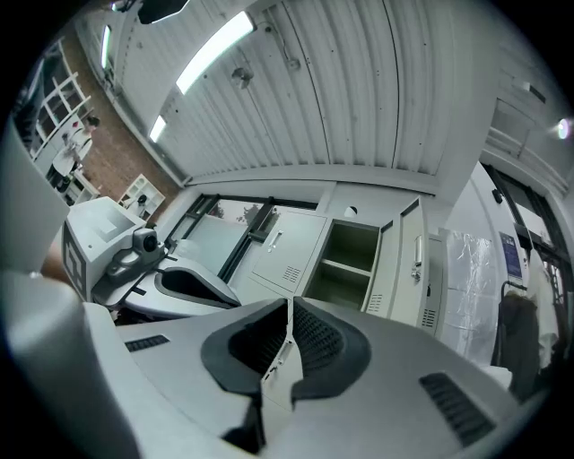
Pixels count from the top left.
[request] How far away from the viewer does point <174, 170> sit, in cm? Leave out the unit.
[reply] 339.6
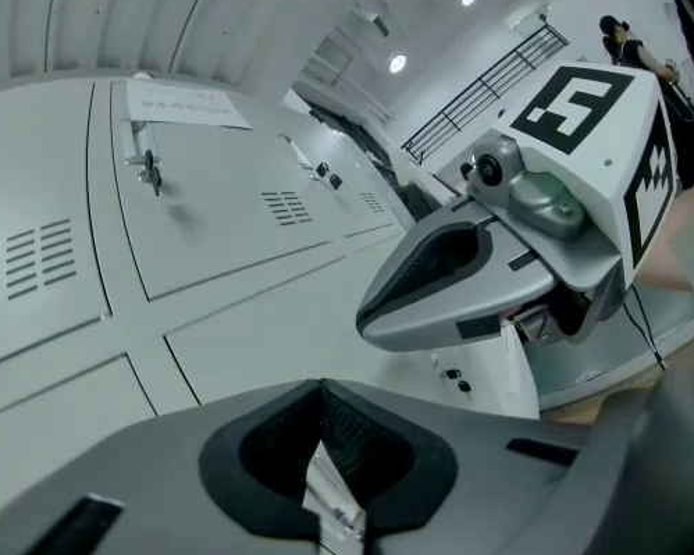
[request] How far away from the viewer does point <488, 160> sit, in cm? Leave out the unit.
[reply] 9.3
